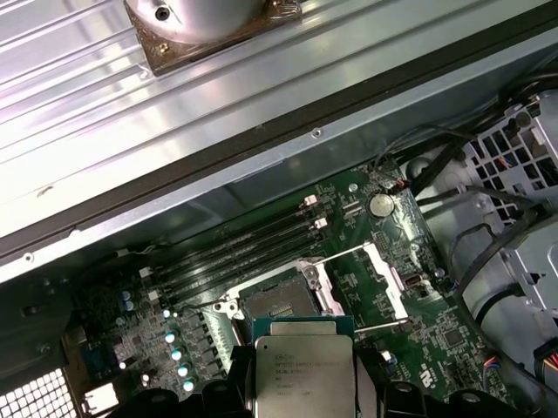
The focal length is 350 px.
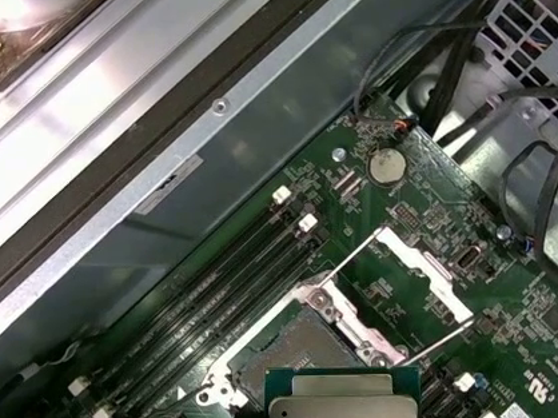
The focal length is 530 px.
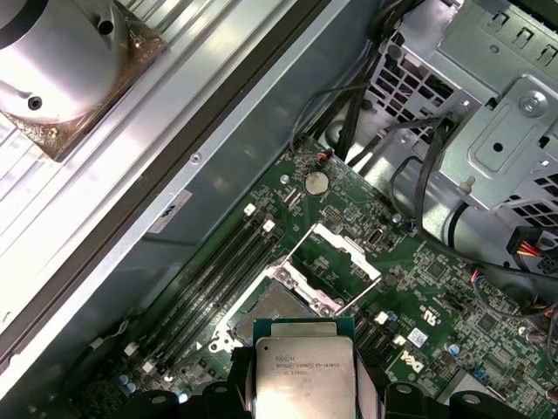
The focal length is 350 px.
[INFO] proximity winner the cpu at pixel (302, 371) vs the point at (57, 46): The cpu at pixel (302, 371).
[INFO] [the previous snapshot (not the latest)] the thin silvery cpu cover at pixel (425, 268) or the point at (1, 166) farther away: The point at (1, 166).
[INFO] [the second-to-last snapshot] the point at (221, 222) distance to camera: 30 centimeters.
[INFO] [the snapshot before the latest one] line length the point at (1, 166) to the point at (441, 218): 27 centimeters.
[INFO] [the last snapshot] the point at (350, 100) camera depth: 31 centimeters.
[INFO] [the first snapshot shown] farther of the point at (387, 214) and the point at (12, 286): The point at (387, 214).
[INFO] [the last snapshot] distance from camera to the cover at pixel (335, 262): 29 centimeters.
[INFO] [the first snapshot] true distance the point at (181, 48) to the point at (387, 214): 25 centimeters.
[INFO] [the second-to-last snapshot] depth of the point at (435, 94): 31 centimeters.
